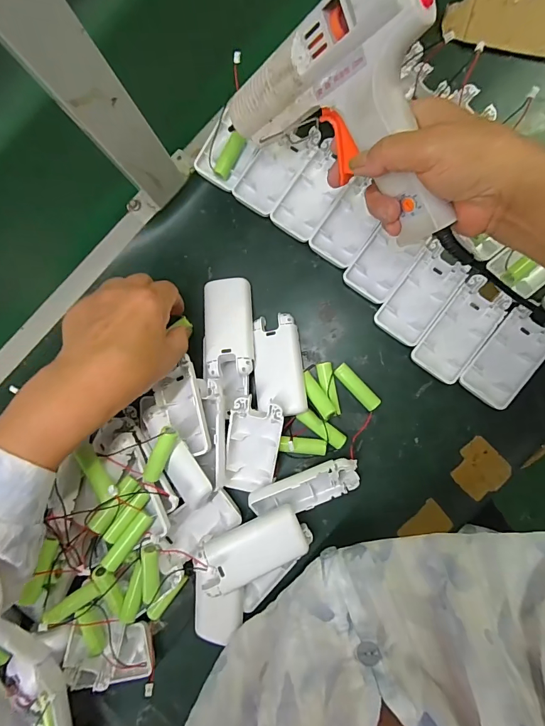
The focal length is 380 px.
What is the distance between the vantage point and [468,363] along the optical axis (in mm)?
334

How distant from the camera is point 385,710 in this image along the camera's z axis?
0.644ft

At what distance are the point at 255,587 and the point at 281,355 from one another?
217 millimetres

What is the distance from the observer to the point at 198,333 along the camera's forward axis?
0.360m

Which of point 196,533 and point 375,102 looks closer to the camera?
point 375,102

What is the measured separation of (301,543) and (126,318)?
0.768 feet

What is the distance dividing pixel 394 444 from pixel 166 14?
0.504 metres

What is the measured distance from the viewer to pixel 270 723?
19.5 cm

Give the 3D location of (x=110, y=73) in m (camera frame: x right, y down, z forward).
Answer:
(-0.104, -0.186, 0.243)

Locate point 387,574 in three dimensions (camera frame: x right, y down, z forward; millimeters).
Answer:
(77, 141, 252)

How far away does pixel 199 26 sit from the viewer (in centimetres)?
41.0

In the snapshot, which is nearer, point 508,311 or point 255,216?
point 508,311

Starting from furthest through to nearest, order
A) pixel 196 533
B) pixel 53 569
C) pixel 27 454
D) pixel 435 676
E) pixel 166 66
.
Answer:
pixel 166 66
pixel 196 533
pixel 53 569
pixel 27 454
pixel 435 676

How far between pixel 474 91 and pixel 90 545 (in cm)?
52.2

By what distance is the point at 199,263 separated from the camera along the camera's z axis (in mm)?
380

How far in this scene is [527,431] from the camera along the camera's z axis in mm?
334

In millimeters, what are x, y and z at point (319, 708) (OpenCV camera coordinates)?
(25, 184, 202)

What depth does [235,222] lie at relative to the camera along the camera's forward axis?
0.375 m

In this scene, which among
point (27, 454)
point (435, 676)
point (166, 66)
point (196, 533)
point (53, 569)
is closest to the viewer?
point (435, 676)

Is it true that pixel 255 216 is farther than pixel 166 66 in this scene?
No

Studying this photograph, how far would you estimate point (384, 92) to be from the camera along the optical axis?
241 mm

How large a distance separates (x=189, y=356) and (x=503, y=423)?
287 millimetres

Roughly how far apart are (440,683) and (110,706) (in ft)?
1.078
